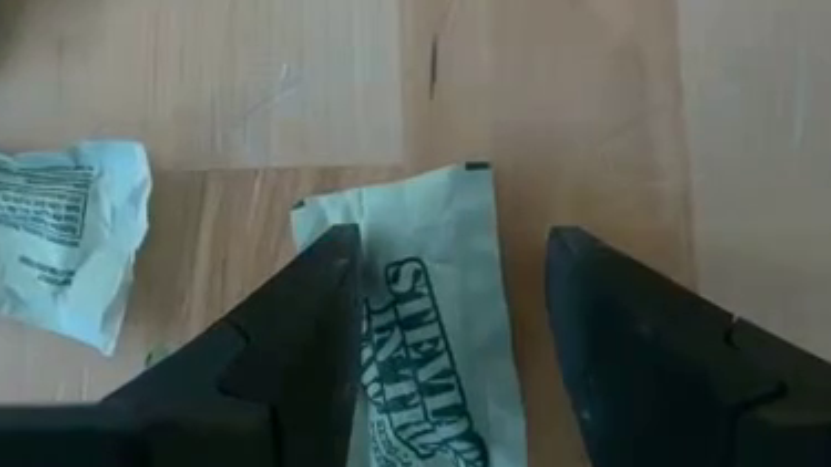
Q1. Is the fingertip distance to the pale green sachet @ (x=9, y=233) shorter than 0.03 m?
A1. No.

